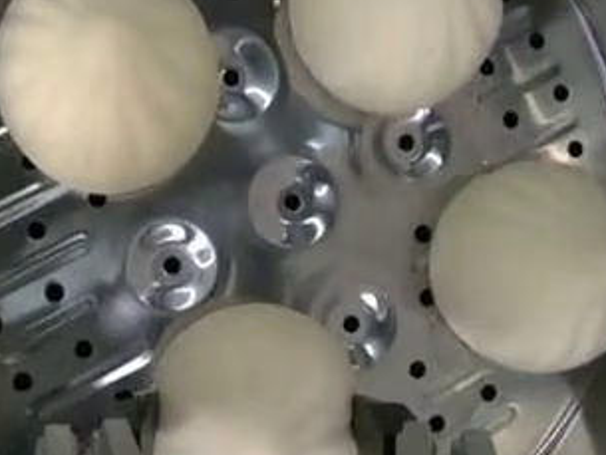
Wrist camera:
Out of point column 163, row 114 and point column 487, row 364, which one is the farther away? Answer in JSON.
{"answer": "point column 487, row 364"}
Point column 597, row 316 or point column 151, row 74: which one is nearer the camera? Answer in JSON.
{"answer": "point column 151, row 74"}
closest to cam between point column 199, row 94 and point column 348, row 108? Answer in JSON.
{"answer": "point column 199, row 94"}
